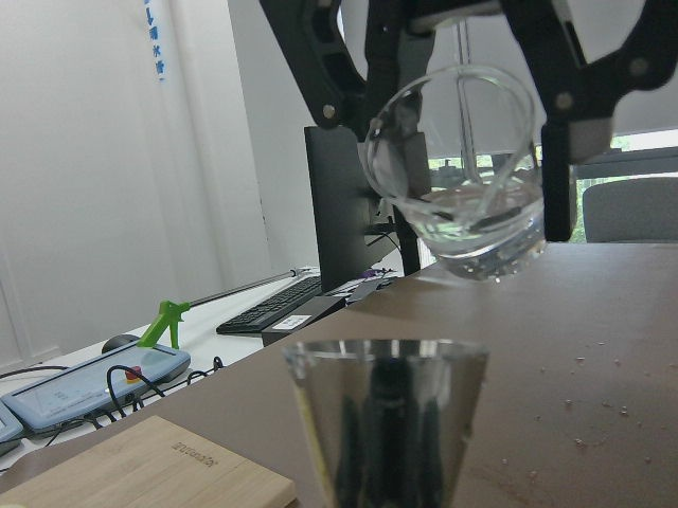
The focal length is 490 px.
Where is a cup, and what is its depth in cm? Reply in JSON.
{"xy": [450, 158], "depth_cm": 16.0}
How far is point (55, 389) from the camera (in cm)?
92.9
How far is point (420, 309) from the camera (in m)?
0.88
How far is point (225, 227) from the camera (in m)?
2.54
